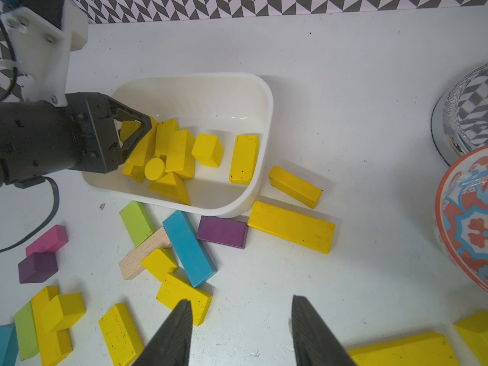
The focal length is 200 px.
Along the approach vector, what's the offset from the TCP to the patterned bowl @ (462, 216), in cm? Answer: Roughly 10.3 centimeters.
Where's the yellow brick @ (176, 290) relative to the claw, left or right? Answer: Left.
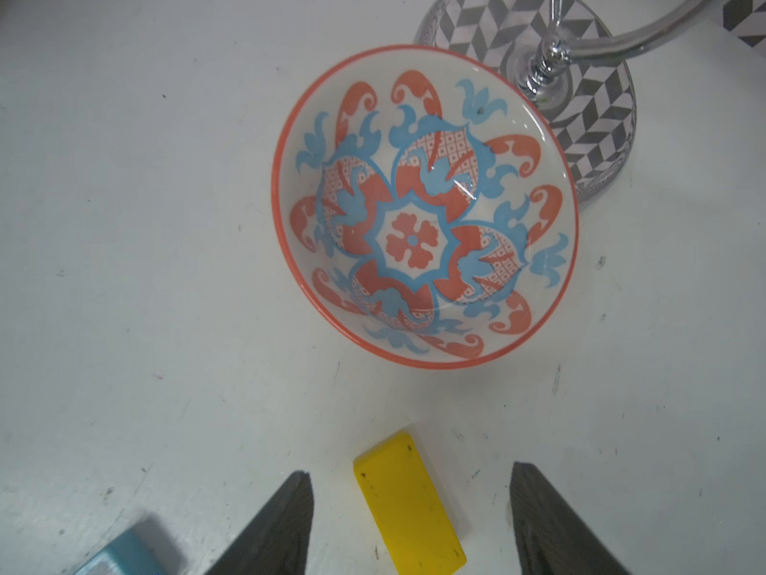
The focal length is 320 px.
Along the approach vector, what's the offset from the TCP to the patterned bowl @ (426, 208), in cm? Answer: Roughly 11.1 centimeters.
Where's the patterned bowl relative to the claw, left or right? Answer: Right.
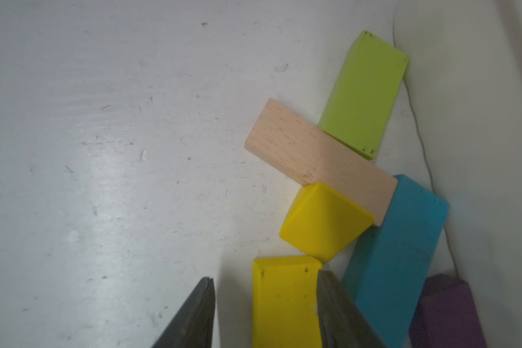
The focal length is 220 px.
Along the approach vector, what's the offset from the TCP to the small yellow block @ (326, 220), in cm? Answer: Roughly 1.5 centimeters.
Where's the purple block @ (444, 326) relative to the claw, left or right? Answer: Right.
